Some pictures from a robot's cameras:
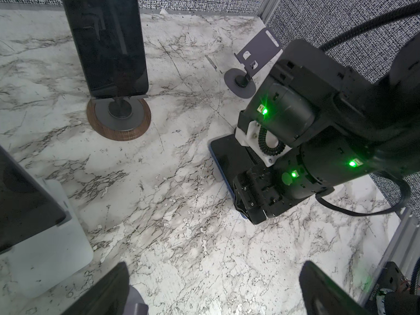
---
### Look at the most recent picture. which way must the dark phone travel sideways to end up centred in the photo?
right

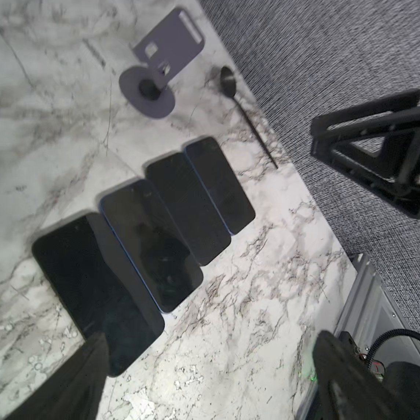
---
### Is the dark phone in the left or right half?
left

